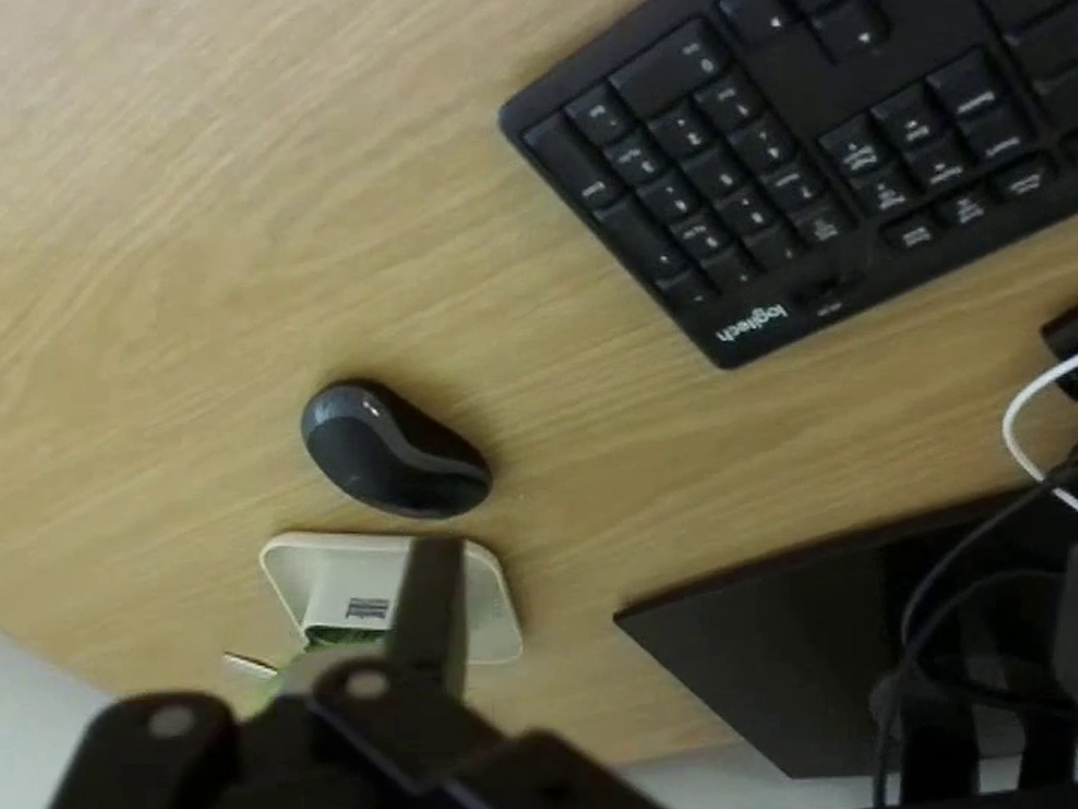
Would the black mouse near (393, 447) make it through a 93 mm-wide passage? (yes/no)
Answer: Yes
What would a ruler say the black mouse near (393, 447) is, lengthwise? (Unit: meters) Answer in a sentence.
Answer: In real life, the black mouse near (393, 447) is about 0.097 m long.
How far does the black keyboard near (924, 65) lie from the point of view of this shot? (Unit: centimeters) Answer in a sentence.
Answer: The black keyboard near (924, 65) is at a depth of 34.6 cm.
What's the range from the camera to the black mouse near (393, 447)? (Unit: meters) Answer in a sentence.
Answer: Seen from the camera, the black mouse near (393, 447) lies at a depth of 0.516 m.
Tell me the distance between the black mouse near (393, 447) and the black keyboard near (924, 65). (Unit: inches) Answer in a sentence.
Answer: From the black mouse near (393, 447) to the black keyboard near (924, 65) it is 11.2 in.
